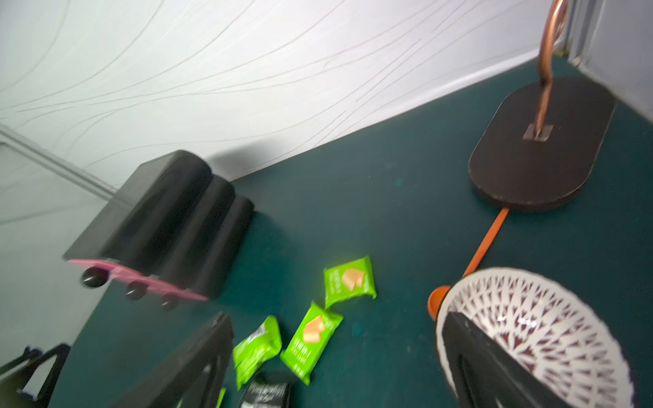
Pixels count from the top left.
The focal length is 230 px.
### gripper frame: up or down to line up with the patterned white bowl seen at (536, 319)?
Down.

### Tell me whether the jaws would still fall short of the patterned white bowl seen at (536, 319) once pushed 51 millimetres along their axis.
Yes.

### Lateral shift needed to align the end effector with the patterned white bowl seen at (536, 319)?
Right 180 millimetres.

